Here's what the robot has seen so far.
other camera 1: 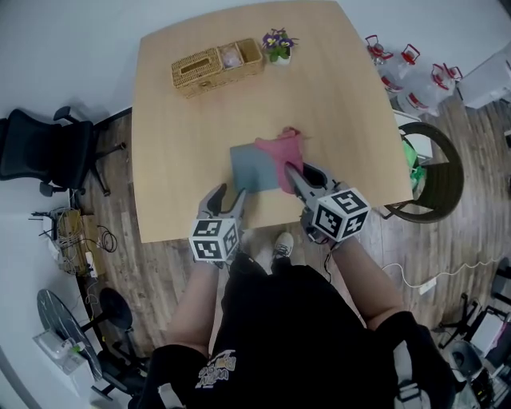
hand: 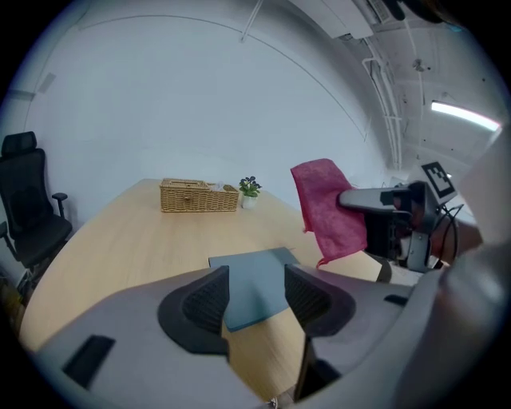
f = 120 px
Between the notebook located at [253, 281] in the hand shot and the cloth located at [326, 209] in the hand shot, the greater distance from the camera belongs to the notebook.
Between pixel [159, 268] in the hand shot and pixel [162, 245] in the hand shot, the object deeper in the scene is pixel [162, 245] in the hand shot.
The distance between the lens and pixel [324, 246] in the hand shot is 152 millimetres.
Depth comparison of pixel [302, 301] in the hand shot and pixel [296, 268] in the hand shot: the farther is pixel [296, 268] in the hand shot.
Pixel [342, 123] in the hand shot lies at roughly 1372 millimetres from the camera.
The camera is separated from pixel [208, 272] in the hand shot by 79 millimetres.
